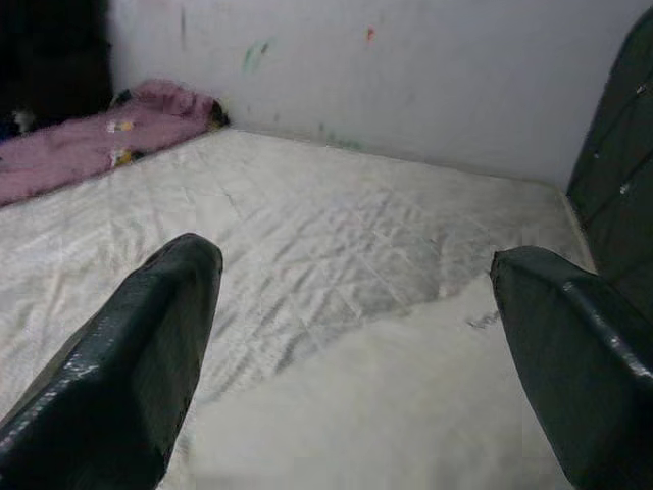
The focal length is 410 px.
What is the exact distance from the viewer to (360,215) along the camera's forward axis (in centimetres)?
106.3

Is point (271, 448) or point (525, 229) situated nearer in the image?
point (271, 448)

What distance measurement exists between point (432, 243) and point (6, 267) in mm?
878

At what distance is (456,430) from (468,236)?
0.718m

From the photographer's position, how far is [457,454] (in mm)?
335

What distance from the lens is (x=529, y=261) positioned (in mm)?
90

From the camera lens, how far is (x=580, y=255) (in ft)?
3.124

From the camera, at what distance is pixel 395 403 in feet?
1.250

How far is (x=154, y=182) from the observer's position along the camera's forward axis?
3.836 feet

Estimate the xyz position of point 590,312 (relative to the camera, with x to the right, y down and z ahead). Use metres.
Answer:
(0.043, 0.012, 0.068)

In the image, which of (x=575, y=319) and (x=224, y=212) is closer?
(x=575, y=319)

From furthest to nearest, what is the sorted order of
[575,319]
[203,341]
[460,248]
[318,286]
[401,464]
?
[460,248], [318,286], [401,464], [203,341], [575,319]

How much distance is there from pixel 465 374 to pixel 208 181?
971 mm

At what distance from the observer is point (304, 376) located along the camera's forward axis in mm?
449

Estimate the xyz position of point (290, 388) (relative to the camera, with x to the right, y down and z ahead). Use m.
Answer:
(-0.038, 0.156, 0.433)

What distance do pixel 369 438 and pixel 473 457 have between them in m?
0.085

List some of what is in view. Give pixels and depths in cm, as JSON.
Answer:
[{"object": "pillow", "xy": [408, 409], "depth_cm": 37.2}]

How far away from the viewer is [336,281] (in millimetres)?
814
